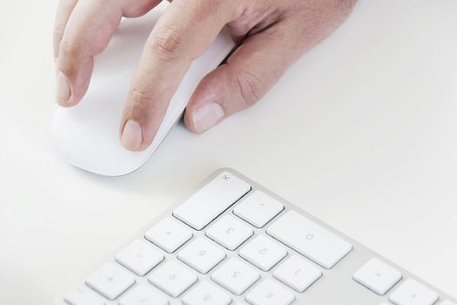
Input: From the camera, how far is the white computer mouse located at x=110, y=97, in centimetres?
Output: Around 52.9 cm.
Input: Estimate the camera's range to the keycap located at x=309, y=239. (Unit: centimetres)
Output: Around 48.7 cm.
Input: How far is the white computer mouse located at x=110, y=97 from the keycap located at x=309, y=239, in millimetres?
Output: Around 110 mm.
